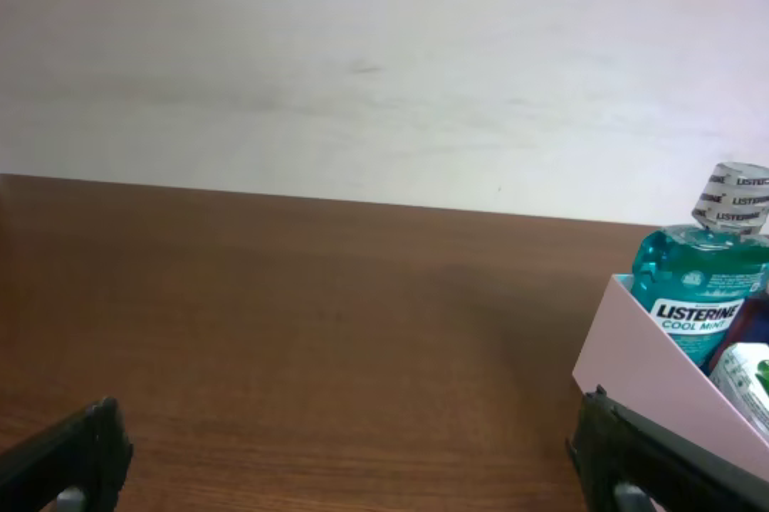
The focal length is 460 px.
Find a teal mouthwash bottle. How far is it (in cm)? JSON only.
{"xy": [705, 263], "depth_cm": 26.3}
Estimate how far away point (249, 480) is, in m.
0.27
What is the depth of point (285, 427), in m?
0.30
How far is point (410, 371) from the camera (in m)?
0.35
